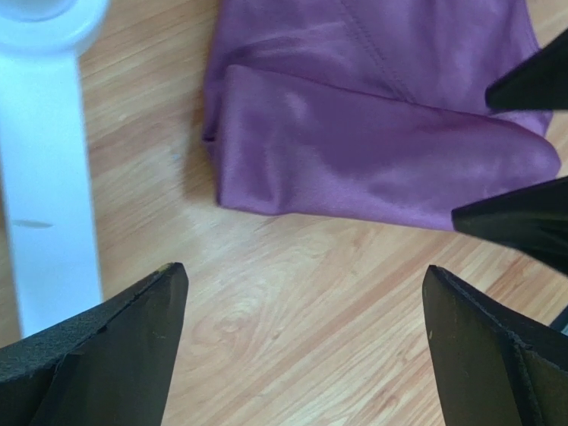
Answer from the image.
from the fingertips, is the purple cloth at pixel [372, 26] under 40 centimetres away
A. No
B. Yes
B. Yes

